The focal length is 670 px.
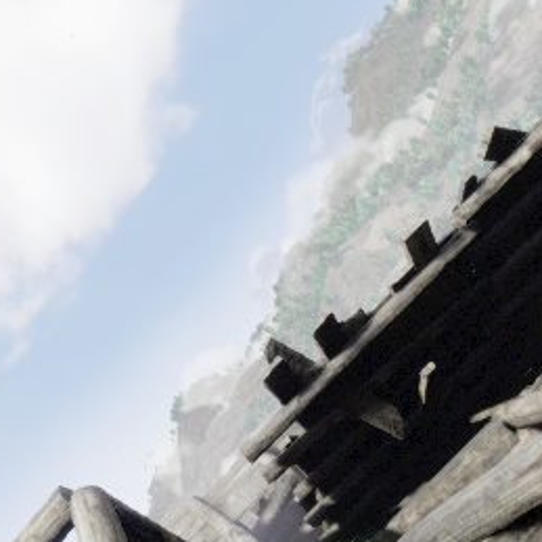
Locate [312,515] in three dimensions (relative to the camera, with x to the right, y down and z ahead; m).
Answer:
(0.65, 3.71, 9.68)

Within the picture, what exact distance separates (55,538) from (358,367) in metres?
4.50

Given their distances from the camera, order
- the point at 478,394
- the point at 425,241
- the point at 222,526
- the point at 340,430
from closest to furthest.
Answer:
the point at 425,241 → the point at 340,430 → the point at 478,394 → the point at 222,526

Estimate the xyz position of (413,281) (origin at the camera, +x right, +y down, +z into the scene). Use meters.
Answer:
(1.77, 0.22, 8.84)

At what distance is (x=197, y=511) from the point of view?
19282 millimetres

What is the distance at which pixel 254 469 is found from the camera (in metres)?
19.8

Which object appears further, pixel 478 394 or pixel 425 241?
pixel 478 394

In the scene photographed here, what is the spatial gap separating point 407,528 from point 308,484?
4.84 feet

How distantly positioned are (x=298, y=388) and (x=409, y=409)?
2.46 metres

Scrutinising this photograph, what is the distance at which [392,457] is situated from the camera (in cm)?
1040

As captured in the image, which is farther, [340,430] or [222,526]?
[222,526]

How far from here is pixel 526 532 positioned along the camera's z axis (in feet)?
16.9

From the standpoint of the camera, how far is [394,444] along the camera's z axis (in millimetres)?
9970

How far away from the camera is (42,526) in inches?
275

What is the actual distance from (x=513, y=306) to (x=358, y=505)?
3751 millimetres

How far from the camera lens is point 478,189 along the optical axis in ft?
29.2

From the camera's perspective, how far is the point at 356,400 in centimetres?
895

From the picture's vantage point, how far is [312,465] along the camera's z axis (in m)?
9.33

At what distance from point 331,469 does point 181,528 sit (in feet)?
40.0

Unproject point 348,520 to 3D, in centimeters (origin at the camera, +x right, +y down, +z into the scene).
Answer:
(125, 396, 1017)

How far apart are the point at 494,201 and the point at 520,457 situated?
5.09 m

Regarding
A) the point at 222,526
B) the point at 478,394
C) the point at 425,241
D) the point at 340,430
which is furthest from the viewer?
the point at 222,526

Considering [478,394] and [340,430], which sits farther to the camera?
[478,394]
